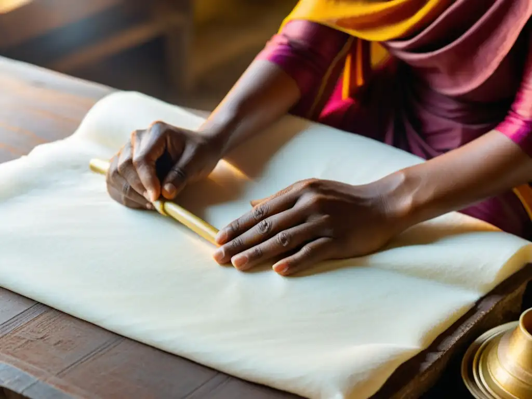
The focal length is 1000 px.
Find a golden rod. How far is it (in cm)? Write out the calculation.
Pixel: (170, 209)
Edges: (91, 161), (216, 244)
Span in the image = √((216 - 91)² + (244 - 161)²) = 150 px
Physical span ≈ 14.5 cm
Depth = focal length · physical span / span in the image = 1000 · 14.5 / 150 = 96.7 cm
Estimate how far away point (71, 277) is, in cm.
90.1
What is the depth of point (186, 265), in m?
0.917
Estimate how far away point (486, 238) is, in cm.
94.3
